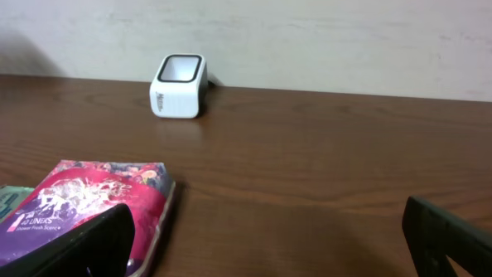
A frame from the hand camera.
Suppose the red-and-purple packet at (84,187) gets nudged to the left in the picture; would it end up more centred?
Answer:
No.
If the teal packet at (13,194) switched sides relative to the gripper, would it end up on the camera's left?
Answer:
No.
